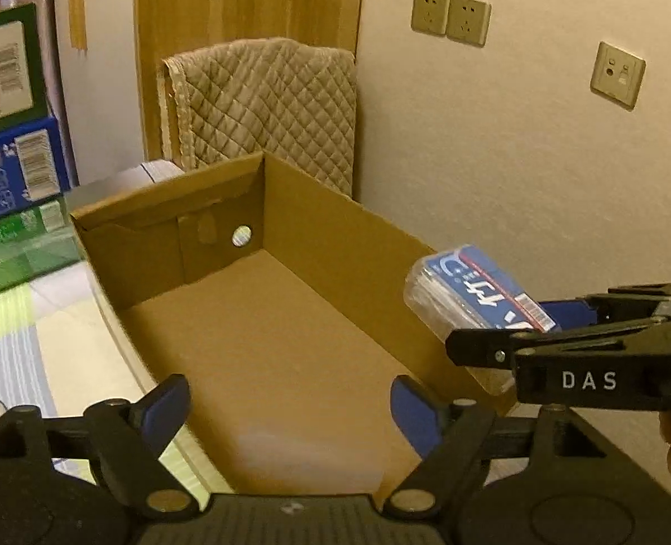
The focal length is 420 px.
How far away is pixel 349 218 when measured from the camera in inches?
14.23

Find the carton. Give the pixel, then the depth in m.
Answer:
(335, 221), 0.378 m

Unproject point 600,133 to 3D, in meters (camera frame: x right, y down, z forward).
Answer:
(0.450, -0.232, 0.568)

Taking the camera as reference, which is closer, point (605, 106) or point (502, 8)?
point (605, 106)

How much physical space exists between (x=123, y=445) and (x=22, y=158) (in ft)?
1.319

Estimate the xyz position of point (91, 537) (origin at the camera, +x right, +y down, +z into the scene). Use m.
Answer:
(-0.034, 0.039, 0.044)

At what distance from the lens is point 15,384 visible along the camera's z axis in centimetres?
29.9

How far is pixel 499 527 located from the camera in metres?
0.052

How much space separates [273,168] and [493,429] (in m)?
0.373

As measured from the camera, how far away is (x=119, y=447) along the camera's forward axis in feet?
0.231

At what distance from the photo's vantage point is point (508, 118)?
2.249 ft

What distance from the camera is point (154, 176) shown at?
0.617 m

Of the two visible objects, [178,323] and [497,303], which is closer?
[497,303]

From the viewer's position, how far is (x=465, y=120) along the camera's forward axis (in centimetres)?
75.3

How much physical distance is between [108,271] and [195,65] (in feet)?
1.275

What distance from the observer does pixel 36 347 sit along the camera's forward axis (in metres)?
0.334

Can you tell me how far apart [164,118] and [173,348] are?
1.420 feet

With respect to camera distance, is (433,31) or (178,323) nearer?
(178,323)
